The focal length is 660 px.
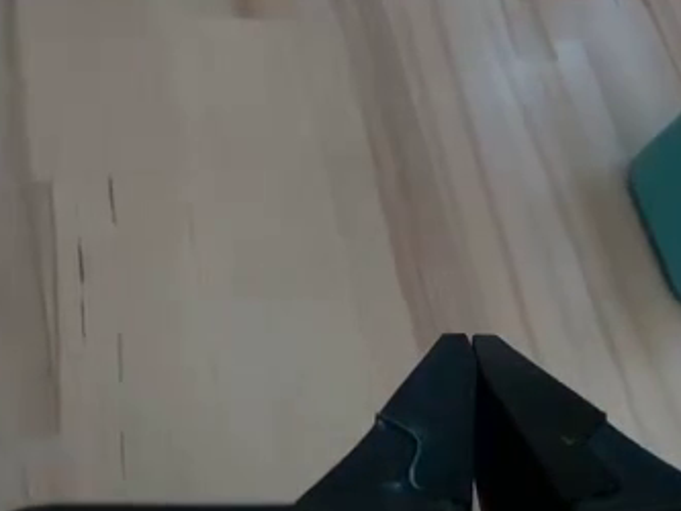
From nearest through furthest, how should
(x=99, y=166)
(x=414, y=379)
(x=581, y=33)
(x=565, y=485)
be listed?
(x=565, y=485) < (x=414, y=379) < (x=99, y=166) < (x=581, y=33)

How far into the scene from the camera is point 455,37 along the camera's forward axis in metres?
0.289

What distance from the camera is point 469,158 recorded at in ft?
0.874

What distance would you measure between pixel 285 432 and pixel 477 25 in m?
0.203

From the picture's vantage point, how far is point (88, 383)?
0.184m

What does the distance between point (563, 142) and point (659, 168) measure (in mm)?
43

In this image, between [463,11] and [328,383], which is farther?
[463,11]

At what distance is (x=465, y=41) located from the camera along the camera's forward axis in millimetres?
291

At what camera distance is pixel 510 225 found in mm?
262

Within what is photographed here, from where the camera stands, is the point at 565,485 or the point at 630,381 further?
the point at 630,381

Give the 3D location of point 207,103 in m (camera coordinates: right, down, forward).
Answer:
(-0.045, -0.052, 0.229)

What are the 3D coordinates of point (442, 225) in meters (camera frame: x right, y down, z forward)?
(0.039, -0.011, 0.249)

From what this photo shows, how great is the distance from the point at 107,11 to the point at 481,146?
0.484 ft

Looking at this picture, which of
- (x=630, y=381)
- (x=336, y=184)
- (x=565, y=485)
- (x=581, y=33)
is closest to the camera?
(x=565, y=485)

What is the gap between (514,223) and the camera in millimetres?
263

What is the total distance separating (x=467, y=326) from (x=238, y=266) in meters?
0.084

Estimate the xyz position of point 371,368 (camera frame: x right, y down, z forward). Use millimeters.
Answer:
(10, 37, 217)

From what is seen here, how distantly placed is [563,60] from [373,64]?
0.109 meters

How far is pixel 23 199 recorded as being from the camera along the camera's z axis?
0.195 meters

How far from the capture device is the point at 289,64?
0.248 metres

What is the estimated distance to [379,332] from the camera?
0.223m

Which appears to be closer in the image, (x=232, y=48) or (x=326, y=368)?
(x=326, y=368)

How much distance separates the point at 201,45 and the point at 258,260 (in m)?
0.081
